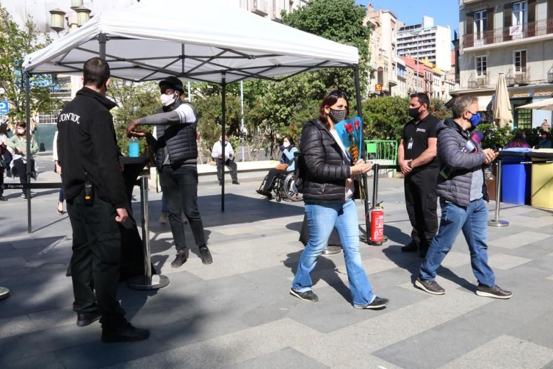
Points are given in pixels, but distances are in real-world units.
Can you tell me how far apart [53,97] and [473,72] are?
116ft

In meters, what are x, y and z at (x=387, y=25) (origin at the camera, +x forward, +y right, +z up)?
(76.12, 16.25, 23.22)

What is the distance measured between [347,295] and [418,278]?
2.42 ft

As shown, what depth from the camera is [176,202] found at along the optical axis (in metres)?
5.68

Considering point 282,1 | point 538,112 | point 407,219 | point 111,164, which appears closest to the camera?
point 111,164

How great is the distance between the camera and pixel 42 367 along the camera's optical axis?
3.29 metres

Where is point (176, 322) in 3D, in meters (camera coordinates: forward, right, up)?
(4.09, -0.79, -1.08)

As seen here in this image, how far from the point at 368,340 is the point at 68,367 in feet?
6.63

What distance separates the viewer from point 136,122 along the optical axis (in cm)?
494

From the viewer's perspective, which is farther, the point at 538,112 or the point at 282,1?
the point at 282,1

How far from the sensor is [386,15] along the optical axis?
248 ft

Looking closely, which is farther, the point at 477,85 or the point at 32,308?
the point at 477,85

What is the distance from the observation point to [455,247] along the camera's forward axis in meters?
6.68

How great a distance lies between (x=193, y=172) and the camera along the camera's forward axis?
5.71m

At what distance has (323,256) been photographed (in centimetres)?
624

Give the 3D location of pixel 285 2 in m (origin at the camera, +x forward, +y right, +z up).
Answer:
(52.97, 0.87, 18.46)

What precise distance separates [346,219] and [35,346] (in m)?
2.50

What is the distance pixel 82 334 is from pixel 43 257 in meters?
2.76

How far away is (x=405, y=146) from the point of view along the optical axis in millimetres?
6320

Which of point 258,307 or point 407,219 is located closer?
point 258,307

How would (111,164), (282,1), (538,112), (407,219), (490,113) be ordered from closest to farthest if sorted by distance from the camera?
(111,164) → (407,219) → (490,113) → (538,112) → (282,1)

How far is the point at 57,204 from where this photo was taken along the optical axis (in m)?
10.6

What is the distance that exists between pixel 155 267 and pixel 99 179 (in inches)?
93.1
